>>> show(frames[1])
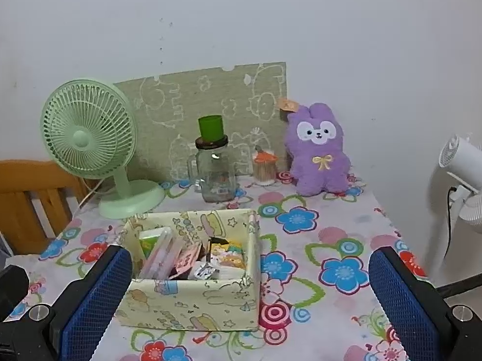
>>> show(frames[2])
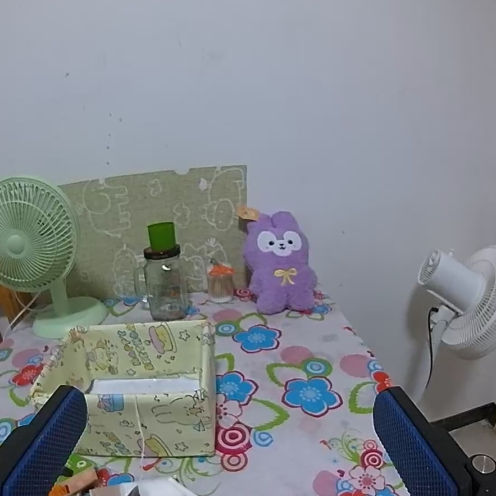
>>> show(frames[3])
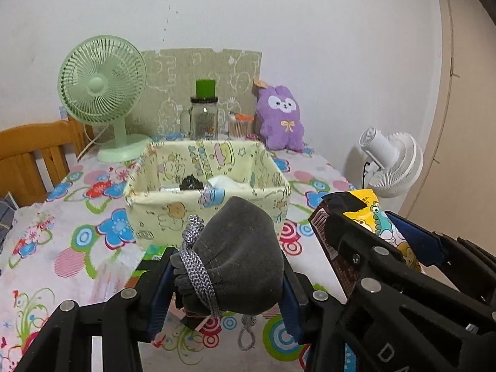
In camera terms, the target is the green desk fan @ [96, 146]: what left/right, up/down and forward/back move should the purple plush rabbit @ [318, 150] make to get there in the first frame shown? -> left by 44.4 centimetres, up by 0.6 centimetres, back by 11.5 centimetres
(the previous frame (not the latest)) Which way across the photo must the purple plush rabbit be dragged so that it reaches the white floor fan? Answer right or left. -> right
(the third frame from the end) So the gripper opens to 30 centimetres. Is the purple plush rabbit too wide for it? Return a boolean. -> false
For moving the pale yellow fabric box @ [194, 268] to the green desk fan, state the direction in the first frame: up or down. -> up
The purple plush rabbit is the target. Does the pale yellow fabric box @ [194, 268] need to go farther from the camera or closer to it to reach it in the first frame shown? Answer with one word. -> farther
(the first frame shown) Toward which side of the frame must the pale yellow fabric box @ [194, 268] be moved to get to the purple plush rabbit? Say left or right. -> right
